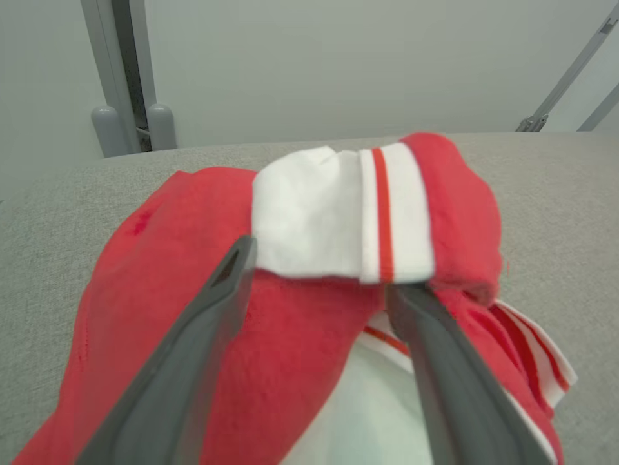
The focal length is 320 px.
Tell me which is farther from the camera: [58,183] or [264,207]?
[58,183]

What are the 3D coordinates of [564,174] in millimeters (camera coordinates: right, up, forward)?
(310, 70, 365)

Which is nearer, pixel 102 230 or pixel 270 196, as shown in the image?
pixel 270 196

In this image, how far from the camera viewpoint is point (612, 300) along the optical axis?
0.765 ft

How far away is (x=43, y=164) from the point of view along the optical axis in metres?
0.506

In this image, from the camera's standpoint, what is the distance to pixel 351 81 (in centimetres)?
60.3

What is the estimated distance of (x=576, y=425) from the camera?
0.164 m

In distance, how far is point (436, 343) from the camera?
0.227 feet

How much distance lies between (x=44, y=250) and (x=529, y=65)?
1000mm

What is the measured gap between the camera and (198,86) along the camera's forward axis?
1.665 ft

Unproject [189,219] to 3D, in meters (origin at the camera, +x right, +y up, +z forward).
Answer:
(-0.057, 0.006, 0.151)

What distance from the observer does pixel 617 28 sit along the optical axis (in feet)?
2.414

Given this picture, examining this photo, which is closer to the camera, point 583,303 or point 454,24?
point 583,303

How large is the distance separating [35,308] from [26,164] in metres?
0.464

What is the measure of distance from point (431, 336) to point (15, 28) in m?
0.554

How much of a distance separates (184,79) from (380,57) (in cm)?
35.4

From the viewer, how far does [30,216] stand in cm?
21.7
